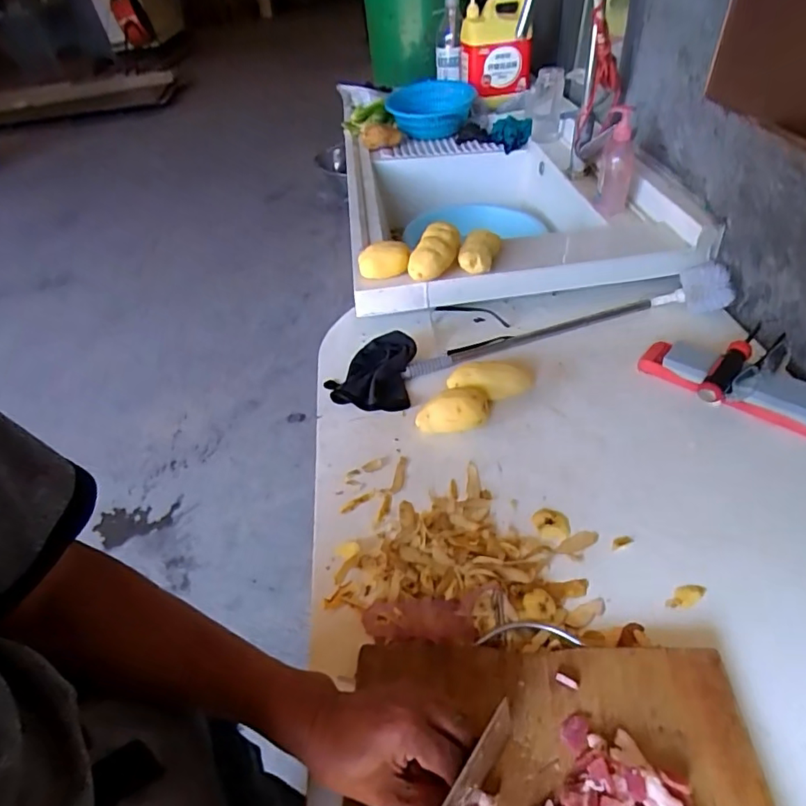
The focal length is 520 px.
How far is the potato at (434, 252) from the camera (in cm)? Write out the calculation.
Opposite edges: (451, 225), (416, 281)
Real span ≈ 11.1 cm
Apparent span = √((451 - 416)² + (281 - 225)²) = 66 px
Depth = focal length · real span / apparent span = 520 · 11.1 / 66 = 87.5 cm
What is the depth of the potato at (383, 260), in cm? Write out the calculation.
Opposite edges: (357, 259), (409, 259)
Real span ≈ 8.7 cm
Apparent span = 409 - 357 = 52 px
Depth = focal length · real span / apparent span = 520 · 8.7 / 52 = 87.0 cm
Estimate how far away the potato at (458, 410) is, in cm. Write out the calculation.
Opposite edges: (416, 414), (491, 407)
Real span ≈ 10.6 cm
Apparent span = √((491 - 416)² + (414 - 407)²) = 75 px
Depth = focal length · real span / apparent span = 520 · 10.6 / 75 = 73.5 cm
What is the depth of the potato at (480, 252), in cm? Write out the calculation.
Opposite edges: (489, 231), (468, 273)
Real span ≈ 8.1 cm
Apparent span = √((489 - 468)² + (273 - 231)²) = 47 px
Depth = focal length · real span / apparent span = 520 · 8.1 / 47 = 89.6 cm
